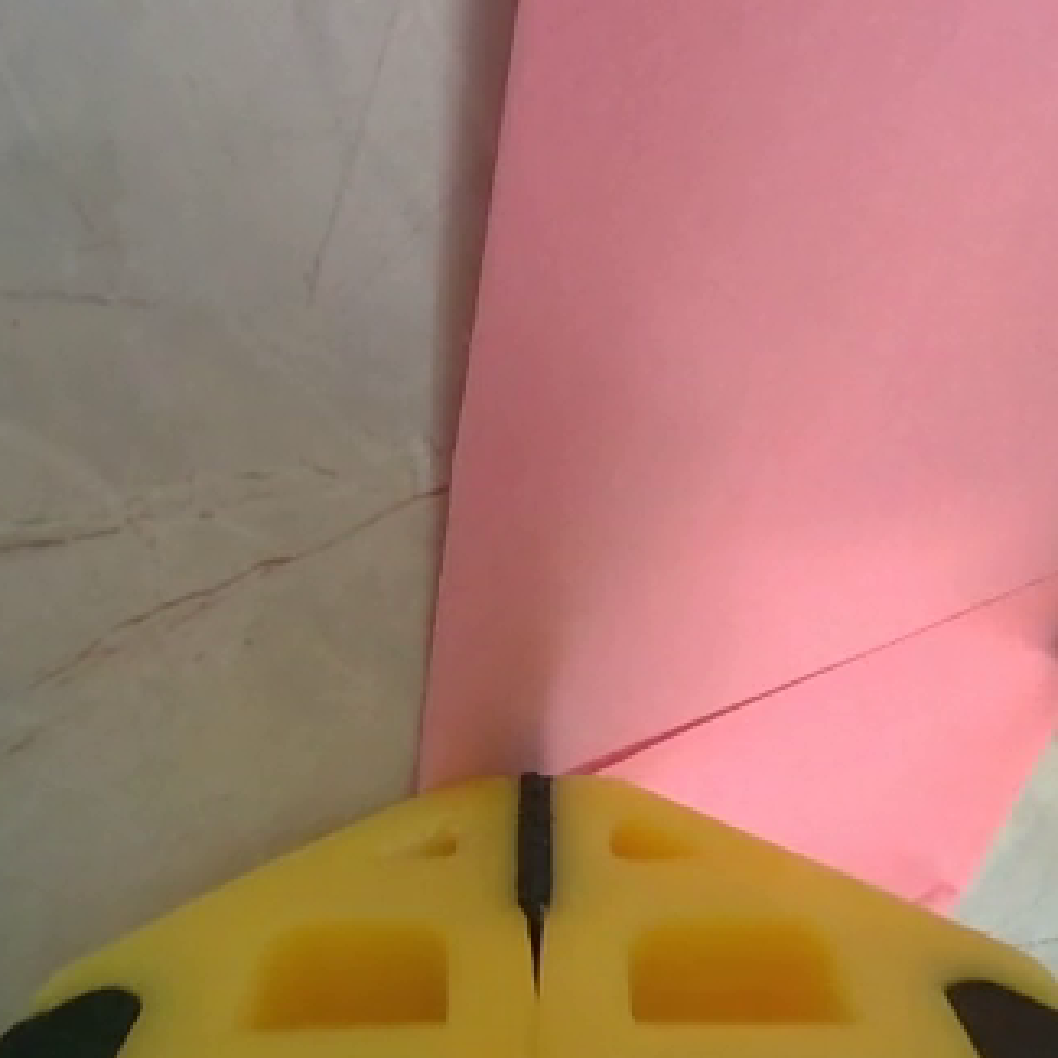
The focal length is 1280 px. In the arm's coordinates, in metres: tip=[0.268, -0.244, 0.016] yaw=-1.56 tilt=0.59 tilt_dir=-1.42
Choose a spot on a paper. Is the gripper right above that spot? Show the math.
Paper: pixel (935, 164)
Spot straight below the gripper: (520, 829)
Gap right in the image: about 0.035 m
Gap up in the image: about 0.046 m
Image right, in the arm's axes = (cos(yaw), sin(yaw)) = (cos(-1.56), sin(-1.56)) = (0.011, -1.000)
Image up, in the arm's axes = (-sin(yaw), cos(yaw)) = (1.000, 0.011)
Move = gap right * image right + gap up * image up = 0.035 * (0.011, -1.000) + 0.046 * (1.000, 0.011) = (0.046, -0.034) m
New position = tip + move = (0.268, -0.244) + (0.046, -0.034) = (0.314, -0.278) m
Distance to move = sqrt(0.046^2 + (-0.034)^2) = 0.057 m
Lined up (within 0.02 m)? 0.057 >= 0.02, so no
